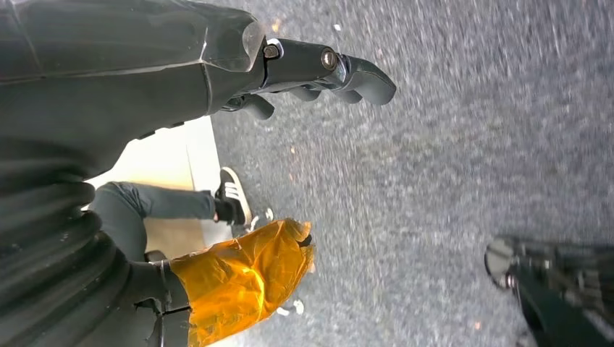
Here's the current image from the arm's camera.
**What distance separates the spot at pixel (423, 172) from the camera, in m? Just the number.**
0.592

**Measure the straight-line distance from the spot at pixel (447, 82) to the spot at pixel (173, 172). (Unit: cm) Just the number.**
100.4

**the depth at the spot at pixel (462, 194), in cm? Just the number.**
54.3

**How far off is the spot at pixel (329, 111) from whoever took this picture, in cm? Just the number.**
75.0

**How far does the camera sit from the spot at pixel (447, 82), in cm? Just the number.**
53.1

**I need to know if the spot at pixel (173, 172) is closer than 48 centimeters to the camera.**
nope

